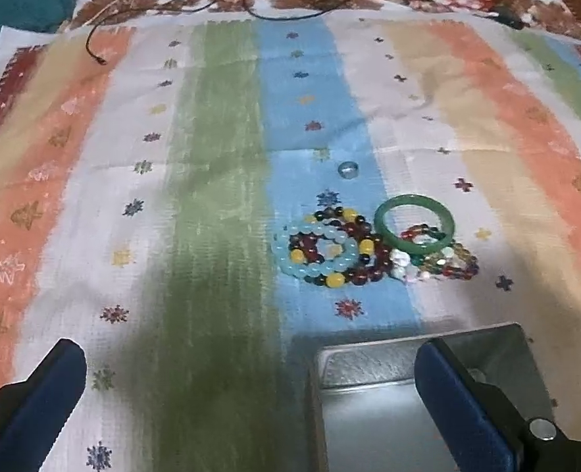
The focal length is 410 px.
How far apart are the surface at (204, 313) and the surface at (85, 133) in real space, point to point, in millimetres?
304 mm.
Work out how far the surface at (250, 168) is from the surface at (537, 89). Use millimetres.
491 mm.
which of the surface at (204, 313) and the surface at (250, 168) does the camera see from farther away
The surface at (250, 168).
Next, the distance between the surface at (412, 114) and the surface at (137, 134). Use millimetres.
336 mm.
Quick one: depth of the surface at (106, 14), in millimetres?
687 mm.
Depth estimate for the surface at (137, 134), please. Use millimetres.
446 mm.
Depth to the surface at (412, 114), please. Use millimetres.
469 mm.
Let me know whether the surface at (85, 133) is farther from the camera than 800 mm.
No.
